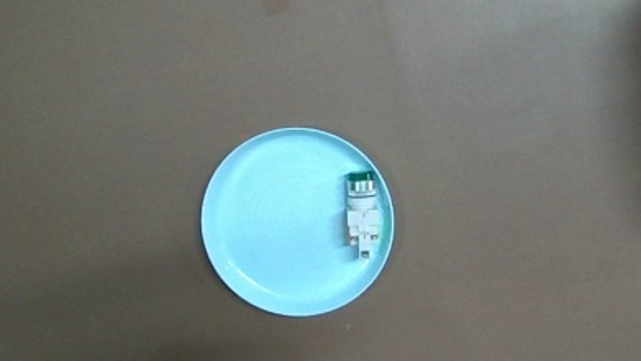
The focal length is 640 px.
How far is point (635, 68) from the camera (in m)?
0.605
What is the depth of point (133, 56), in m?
0.599
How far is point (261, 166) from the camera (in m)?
0.615
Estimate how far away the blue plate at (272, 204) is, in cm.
63.0
